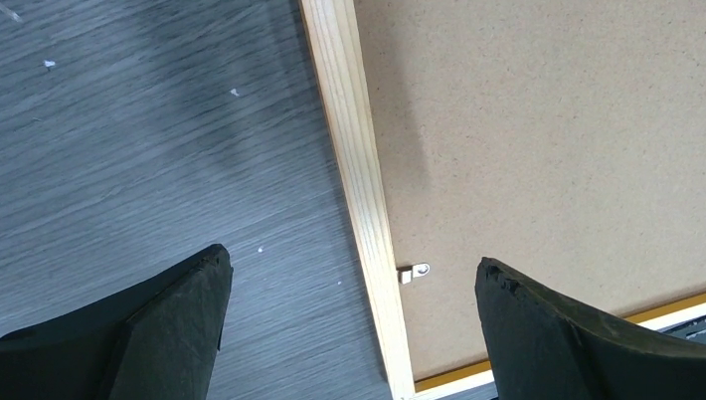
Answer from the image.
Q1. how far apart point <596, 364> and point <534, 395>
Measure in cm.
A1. 2.9

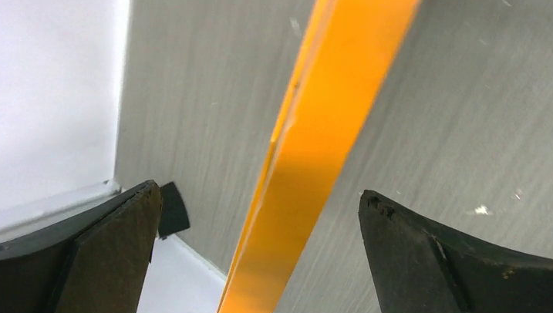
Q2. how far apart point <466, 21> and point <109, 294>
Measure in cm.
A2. 35.8

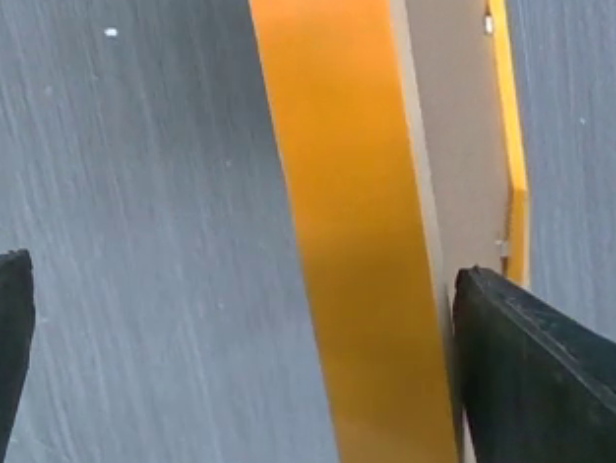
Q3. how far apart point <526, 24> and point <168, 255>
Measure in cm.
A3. 22.0

